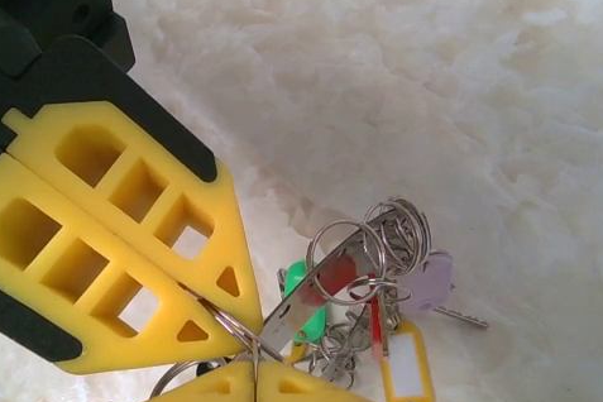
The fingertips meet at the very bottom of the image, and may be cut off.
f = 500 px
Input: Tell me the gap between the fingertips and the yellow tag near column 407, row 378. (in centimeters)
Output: 16.5 centimeters.
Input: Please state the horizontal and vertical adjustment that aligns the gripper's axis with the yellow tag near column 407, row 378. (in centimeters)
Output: Right by 7.2 centimeters / down by 10.5 centimeters.
